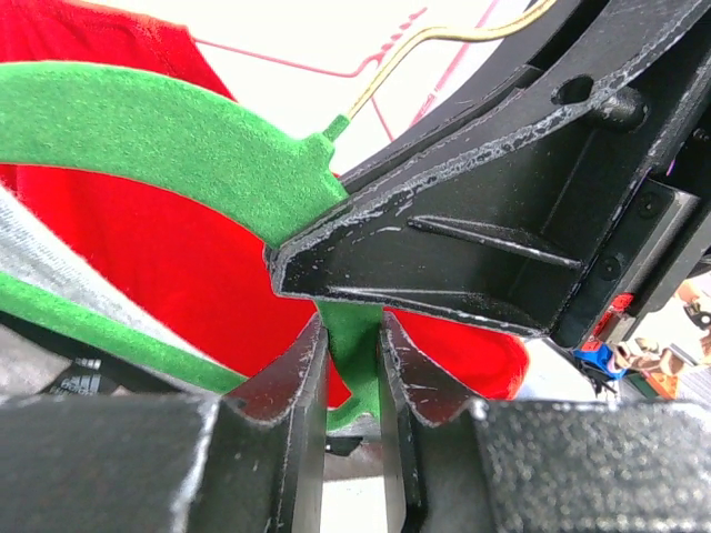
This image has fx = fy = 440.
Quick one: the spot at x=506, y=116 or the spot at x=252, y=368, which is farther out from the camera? The spot at x=252, y=368
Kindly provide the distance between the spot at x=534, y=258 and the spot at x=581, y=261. 1.4 cm
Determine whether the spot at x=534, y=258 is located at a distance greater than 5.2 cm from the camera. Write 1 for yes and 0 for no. 1
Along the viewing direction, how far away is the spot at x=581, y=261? 12.1 cm
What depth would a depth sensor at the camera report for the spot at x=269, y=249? 11.8 cm
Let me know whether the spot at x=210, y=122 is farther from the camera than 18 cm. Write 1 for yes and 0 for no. 0
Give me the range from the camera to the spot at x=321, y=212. 11.3 cm
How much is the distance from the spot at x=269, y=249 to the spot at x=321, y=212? 1.8 cm
